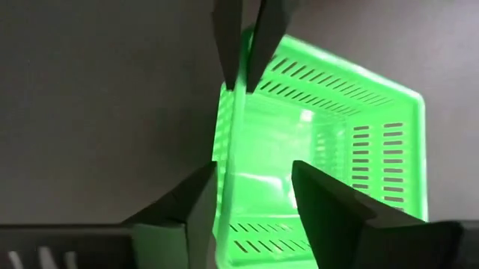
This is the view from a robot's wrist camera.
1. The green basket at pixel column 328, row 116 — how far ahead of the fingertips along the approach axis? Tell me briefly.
Roughly 0.087 m ahead of the tips.
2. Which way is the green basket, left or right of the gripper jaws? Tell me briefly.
Right, I think.
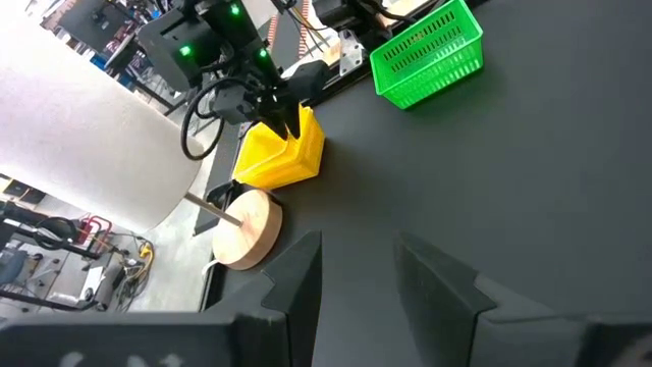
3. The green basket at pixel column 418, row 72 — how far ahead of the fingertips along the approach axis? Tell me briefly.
Roughly 0.392 m ahead of the tips.
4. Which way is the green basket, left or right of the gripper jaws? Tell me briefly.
Right, I think.
